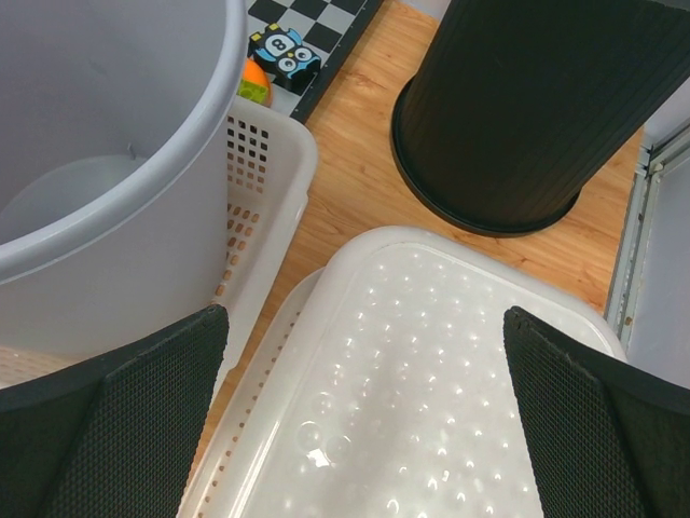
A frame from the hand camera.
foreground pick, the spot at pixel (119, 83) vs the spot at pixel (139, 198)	The spot at pixel (139, 198)
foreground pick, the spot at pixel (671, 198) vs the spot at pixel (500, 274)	The spot at pixel (500, 274)
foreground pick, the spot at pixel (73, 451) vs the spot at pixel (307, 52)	The spot at pixel (73, 451)
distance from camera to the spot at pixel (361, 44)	0.57 m
